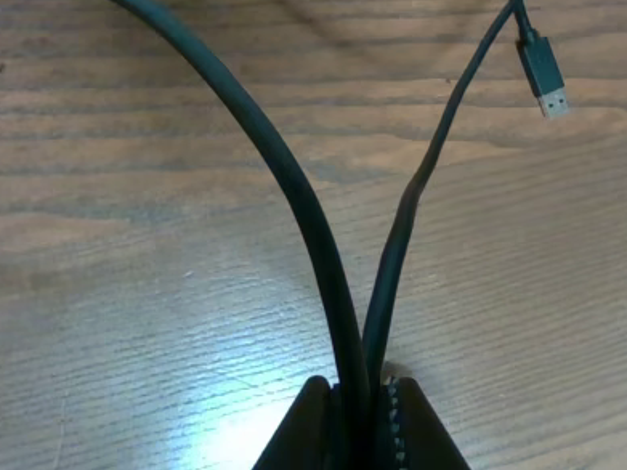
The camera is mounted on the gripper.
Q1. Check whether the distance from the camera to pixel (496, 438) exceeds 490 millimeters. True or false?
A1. False

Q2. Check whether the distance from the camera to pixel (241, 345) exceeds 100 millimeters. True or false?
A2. True

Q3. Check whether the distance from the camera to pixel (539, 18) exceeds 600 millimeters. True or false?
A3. False

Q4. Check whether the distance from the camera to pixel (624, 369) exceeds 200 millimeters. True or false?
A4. True

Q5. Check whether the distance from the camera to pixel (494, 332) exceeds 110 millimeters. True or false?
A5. True

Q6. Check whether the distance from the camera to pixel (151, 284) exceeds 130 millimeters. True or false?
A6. True

